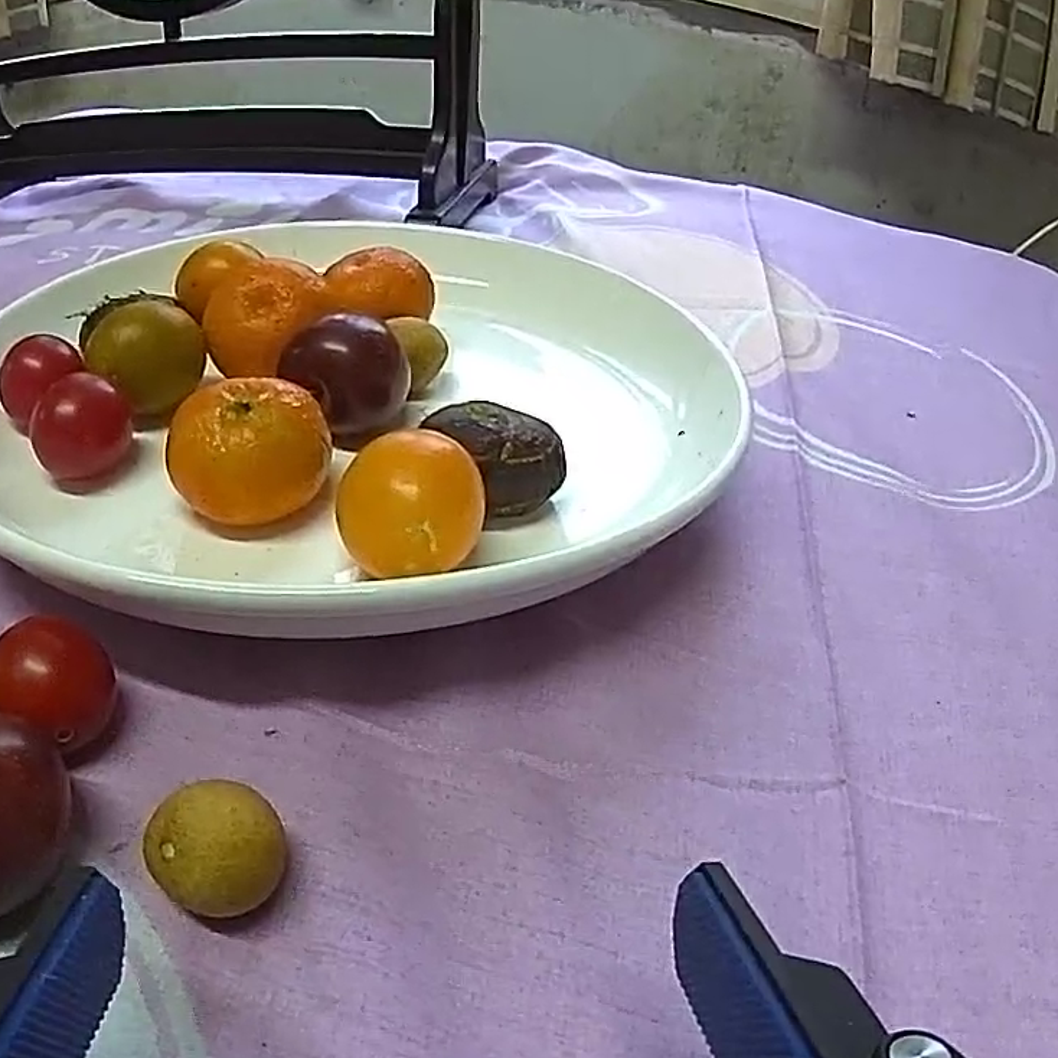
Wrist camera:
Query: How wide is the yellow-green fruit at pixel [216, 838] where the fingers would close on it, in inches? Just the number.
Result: 1.0
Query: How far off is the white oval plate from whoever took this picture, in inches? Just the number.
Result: 12.3
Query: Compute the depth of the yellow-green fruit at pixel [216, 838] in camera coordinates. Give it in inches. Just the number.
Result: 5.8
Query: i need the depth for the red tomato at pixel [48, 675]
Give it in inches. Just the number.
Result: 6.8
